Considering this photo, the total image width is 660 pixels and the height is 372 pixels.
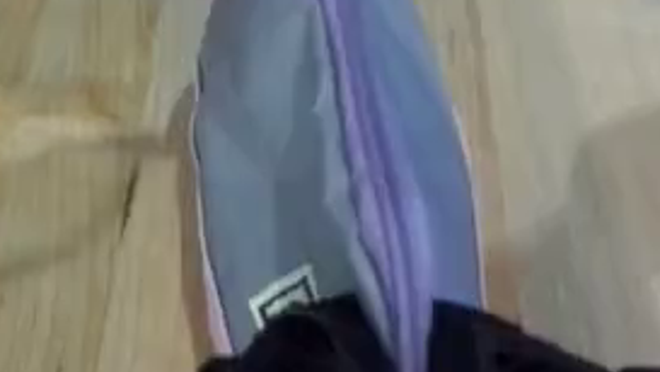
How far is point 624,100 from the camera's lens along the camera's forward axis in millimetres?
392

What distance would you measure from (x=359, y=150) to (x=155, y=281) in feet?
0.36

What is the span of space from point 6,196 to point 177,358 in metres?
0.08

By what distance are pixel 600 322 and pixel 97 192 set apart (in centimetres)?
17.7

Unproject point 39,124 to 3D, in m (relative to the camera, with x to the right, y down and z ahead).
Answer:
(-0.106, -0.023, 0.311)

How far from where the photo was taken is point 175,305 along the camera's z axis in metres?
0.28

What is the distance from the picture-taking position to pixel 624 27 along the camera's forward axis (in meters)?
0.42

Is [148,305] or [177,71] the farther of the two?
[177,71]

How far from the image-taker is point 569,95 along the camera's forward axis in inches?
15.23

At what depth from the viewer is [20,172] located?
29.6 cm

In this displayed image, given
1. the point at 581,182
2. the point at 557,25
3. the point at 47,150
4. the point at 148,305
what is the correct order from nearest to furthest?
the point at 148,305, the point at 47,150, the point at 581,182, the point at 557,25

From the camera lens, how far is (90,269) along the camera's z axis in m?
0.28

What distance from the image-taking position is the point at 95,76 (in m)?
0.33

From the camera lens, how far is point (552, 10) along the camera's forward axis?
0.42 m

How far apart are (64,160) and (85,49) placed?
57 millimetres

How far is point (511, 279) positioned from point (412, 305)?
13.9 centimetres

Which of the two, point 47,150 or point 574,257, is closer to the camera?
point 47,150

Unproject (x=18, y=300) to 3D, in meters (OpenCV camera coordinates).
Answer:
(-0.098, 0.036, 0.265)

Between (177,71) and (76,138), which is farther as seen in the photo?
(177,71)

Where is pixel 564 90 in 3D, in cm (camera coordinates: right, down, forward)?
(9.4, -3.8, 38.8)

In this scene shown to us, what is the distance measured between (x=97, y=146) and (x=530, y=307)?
0.16 metres

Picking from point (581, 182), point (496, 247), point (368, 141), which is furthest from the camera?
point (581, 182)

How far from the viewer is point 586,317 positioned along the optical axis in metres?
0.32
